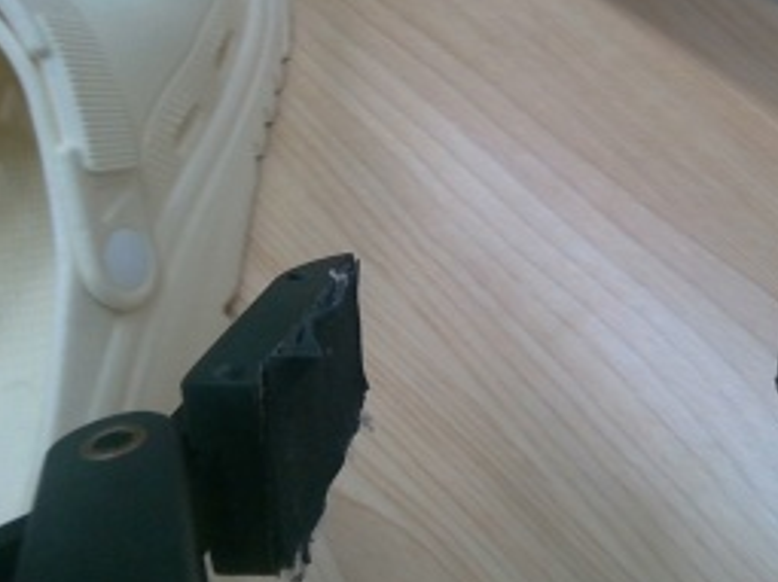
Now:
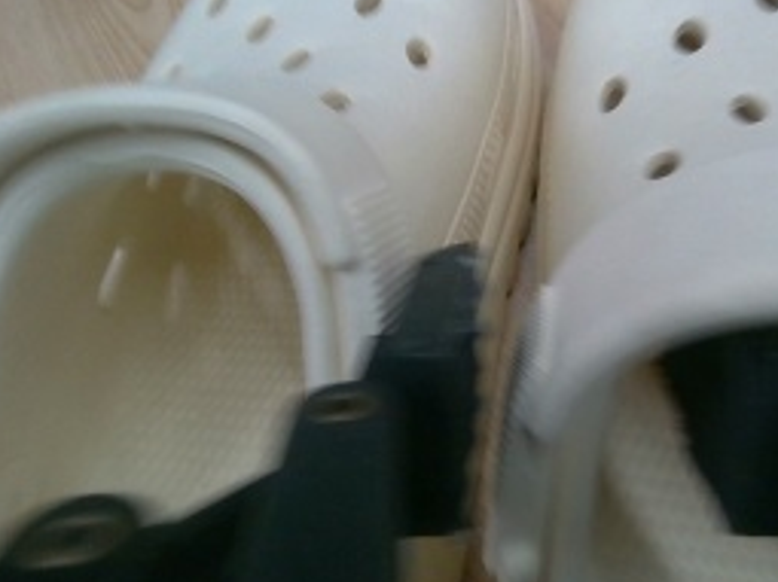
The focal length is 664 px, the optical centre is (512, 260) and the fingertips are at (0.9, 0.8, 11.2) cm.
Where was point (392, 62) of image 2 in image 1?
out of view
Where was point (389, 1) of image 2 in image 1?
out of view
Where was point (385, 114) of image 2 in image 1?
out of view
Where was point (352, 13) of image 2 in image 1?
out of view
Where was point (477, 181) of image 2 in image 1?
[198, 57]
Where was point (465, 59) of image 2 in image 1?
out of view
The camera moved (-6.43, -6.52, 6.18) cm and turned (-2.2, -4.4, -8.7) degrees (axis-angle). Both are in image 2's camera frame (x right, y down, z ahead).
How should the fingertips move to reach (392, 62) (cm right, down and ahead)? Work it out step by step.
Match in image 1: out of view, so can't triangulate
Depth by eye ≈ 13.3 cm
Right of the camera = (x - centre x) · depth / focal length = (392 - 512) · 13.3 / 664 = -2.4 cm
Down from the camera = (y - centre y) · depth / focal length = (62 - 260) · 13.3 / 664 = -4.0 cm
From the fingertips = (right, down, depth) - fingertips = (-2.4, -4.0, 13.3) - (0.9, 0.8, 11.2) = (-3.3, -4.8, 2.1) cm
If I closed now, would that point be between the fingertips? no
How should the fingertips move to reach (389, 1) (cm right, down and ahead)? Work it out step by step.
Match in image 1: out of view, so can't triangulate
Depth by eye ≈ 15.2 cm
Right of the camera = (x - centre x) · depth / focal length = (389 - 512) · 15.2 / 664 = -2.8 cm
Down from the camera = (y - centre y) · depth / focal length = (1 - 260) · 15.2 / 664 = -5.9 cm
From the fingertips = (right, down, depth) - fingertips = (-2.8, -5.9, 15.2) - (0.9, 0.8, 11.2) = (-3.7, -6.7, 4.0) cm
If I closed now, would that point be between the fingertips? no
